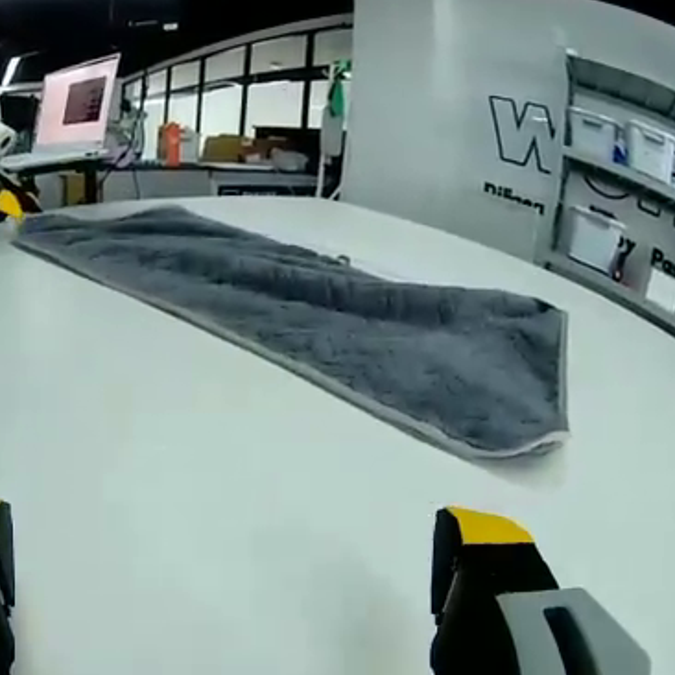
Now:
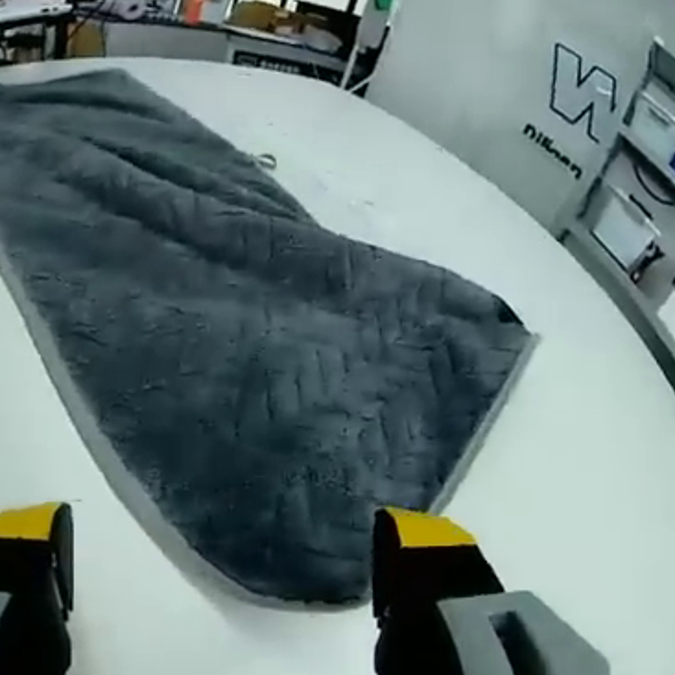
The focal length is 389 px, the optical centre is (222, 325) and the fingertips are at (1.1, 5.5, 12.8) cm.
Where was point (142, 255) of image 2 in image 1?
[326, 319]
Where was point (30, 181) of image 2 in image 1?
[195, 282]
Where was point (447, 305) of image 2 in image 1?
[509, 312]
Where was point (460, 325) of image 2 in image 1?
[521, 321]
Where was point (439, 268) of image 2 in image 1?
[498, 290]
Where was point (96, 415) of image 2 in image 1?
[379, 400]
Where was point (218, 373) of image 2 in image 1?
[422, 370]
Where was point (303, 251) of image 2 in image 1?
[422, 300]
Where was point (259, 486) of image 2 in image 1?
[483, 411]
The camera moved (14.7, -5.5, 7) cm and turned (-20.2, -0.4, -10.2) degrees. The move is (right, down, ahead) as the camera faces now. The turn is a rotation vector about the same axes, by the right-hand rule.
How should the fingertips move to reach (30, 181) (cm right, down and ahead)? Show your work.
Match in image 1: (195, 282)
Lens distortion: too large to triangulate
Depth by eye ≈ 26.3 cm
Right of the camera ≈ -15.1 cm
Down from the camera ≈ -11.3 cm
From the fingertips = (right, down, depth) - fingertips = (-15.1, -11.3, 26.3) - (1.1, 5.5, 12.8) = (-16.2, -16.8, 13.5) cm
Between the fingers? no
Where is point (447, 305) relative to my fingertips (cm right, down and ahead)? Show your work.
Match in image 1: (509, 312)
Lens distortion: too large to triangulate
Depth by eye ≈ 21.7 cm
Right of the camera ≈ 14.2 cm
Down from the camera ≈ -1.3 cm
From the fingertips = (right, down, depth) - fingertips = (14.2, -1.3, 21.7) - (1.1, 5.5, 12.8) = (13.1, -6.8, 8.9) cm
Between the fingers? no
